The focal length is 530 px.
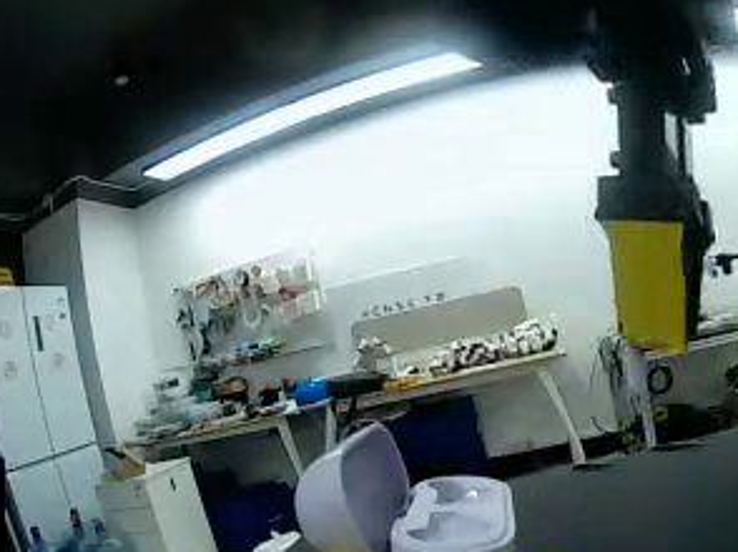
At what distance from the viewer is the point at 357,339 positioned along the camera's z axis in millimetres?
3240

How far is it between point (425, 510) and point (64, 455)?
3.500 m

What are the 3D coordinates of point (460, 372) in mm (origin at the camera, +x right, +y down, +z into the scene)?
(445, 471, 2532)

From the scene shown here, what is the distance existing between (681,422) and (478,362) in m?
1.096

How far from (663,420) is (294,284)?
2.341m

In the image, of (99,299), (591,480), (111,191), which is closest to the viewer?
(591,480)

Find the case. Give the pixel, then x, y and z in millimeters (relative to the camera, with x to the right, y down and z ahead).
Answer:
(453, 543), at (14, 46, 83)

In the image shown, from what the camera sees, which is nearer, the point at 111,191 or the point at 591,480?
the point at 591,480

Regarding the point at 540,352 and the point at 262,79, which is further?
the point at 262,79

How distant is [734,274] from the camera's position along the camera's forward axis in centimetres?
252.3

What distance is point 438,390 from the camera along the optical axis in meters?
2.519

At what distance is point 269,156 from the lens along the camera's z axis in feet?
12.040

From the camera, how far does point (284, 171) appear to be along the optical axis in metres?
3.609

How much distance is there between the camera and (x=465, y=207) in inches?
124.49

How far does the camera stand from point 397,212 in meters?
3.298

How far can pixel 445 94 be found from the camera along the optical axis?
3.308 m

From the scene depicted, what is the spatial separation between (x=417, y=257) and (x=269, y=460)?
5.052 feet

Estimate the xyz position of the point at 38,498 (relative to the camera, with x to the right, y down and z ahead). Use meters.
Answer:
(-2.024, 1.169, 2.499)
